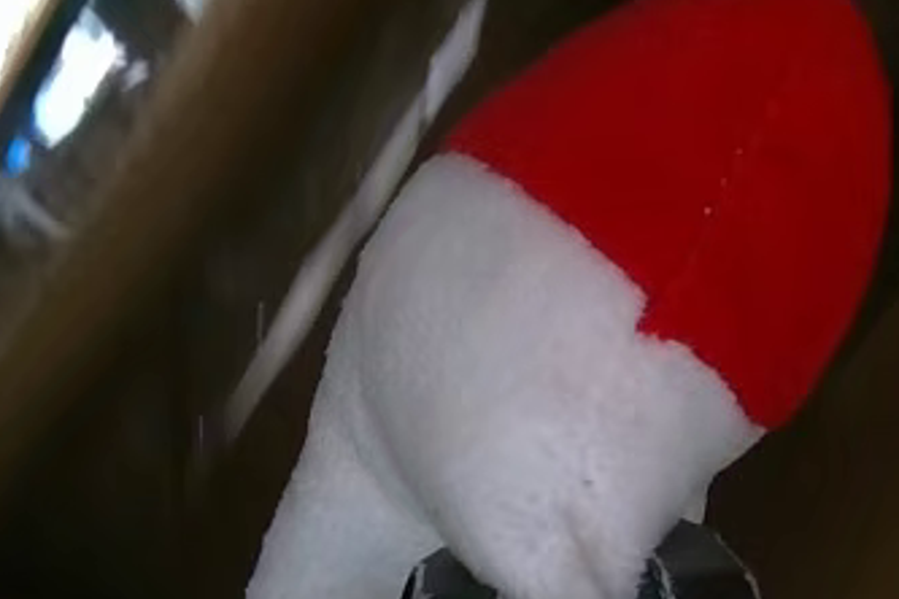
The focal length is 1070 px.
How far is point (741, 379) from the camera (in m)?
0.081
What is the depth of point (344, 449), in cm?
9.7
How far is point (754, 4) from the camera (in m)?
0.089
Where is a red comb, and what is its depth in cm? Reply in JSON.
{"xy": [719, 179], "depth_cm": 7.9}
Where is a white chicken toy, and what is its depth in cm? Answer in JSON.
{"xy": [489, 465], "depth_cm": 7.7}
